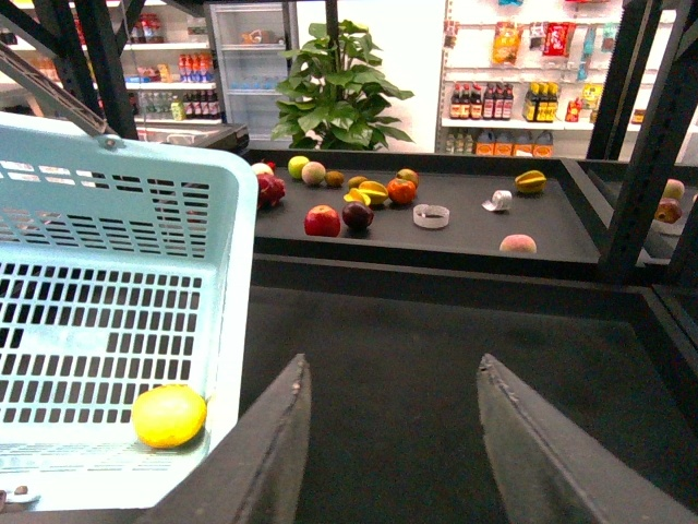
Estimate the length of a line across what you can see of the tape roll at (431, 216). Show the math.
Actual size ≈ 9.9 cm
Opposite edges: (412, 217), (449, 217)
Size in pixels = 449 − 412 = 37 px
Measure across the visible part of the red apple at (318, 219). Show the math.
Actual size ≈ 9.1 cm
Opposite edges: (305, 219), (340, 221)
Size in pixels = √((340 − 305)² + (221 − 219)²) = 35 px
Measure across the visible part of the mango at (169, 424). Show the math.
Actual size ≈ 5.7 cm
Opposite edges: (169, 383), (169, 448)
Size in pixels = 448 − 383 = 65 px
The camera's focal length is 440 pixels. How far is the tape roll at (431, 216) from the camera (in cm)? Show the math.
Distance = focal length × actual size / size in pixels = 440 × 9.9 / 37 = 117.7 cm
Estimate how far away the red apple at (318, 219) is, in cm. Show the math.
Distance = focal length × actual size / size in pixels = 440 × 9.1 / 35 = 114.4 cm
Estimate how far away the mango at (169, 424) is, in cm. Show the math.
Distance = focal length × actual size / size in pixels = 440 × 5.7 / 65 = 38.6 cm
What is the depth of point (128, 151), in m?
0.384
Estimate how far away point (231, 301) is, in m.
0.343
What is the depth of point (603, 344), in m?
0.754
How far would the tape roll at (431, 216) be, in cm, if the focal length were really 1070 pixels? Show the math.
Distance = focal length × actual size / size in pixels = 1070 × 9.9 / 37 = 286.3 cm
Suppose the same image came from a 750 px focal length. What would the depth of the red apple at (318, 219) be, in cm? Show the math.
Distance = focal length × actual size / size in pixels = 750 × 9.1 / 35 = 195.0 cm
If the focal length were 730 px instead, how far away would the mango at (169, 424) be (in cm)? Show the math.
Distance = focal length × actual size / size in pixels = 730 × 5.7 / 65 = 64.0 cm
